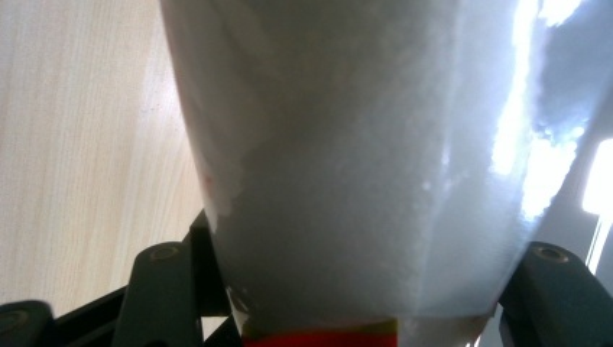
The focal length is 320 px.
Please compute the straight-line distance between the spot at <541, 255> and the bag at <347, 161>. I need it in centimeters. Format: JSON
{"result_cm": 5.5}

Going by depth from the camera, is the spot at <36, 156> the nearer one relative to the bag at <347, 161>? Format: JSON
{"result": false}

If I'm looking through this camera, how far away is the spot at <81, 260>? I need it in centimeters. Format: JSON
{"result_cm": 19.8}

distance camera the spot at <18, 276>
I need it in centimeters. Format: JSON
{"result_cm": 16.3}

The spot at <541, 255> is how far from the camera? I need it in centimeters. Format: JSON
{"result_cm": 7.1}

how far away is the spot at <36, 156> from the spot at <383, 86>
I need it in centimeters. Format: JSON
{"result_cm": 18.5}

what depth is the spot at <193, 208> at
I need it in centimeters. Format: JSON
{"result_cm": 31.4}

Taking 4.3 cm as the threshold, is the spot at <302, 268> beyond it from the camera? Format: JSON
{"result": true}

